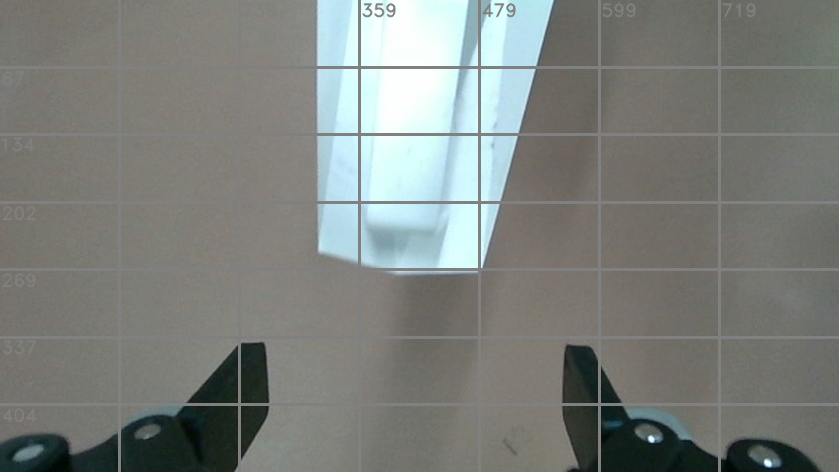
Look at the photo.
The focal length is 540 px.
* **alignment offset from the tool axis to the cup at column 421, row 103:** 0.3 cm right, 8.4 cm up
